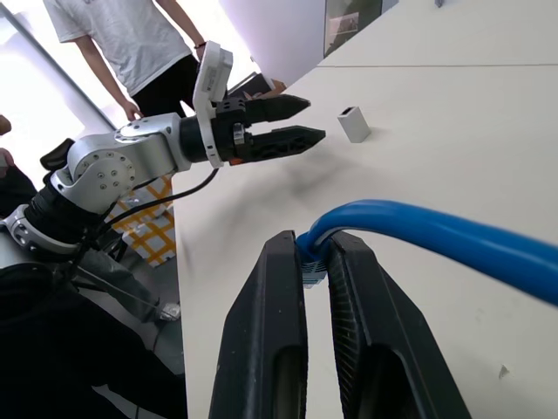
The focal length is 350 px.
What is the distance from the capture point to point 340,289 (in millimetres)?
74

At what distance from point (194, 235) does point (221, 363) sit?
38.1 centimetres

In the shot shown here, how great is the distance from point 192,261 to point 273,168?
148 millimetres

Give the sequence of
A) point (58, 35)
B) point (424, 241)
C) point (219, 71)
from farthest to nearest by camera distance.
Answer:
1. point (58, 35)
2. point (219, 71)
3. point (424, 241)

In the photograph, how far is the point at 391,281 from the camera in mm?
72

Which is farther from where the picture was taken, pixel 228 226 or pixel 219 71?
pixel 228 226

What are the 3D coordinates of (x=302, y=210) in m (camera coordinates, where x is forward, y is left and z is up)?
(0.330, -0.027, -0.001)

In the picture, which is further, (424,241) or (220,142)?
(220,142)

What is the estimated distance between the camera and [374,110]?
15.31 inches

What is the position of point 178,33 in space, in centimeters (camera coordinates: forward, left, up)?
(116.1, 32.8, 60.0)

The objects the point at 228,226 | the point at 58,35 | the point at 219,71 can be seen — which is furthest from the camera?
the point at 58,35

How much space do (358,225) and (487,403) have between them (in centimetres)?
13.1

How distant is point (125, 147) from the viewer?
314 millimetres

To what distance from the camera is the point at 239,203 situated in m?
0.42

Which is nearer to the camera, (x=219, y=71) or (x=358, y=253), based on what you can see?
(x=358, y=253)

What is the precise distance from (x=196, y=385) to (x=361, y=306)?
23.1 cm

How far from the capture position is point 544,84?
261mm

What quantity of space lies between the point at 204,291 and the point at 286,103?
0.675 ft

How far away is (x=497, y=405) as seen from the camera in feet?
0.46

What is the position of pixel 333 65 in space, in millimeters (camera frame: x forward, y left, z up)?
(605, -104, 255)

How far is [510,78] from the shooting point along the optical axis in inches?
11.35

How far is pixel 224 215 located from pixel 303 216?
133mm

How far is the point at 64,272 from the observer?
342mm
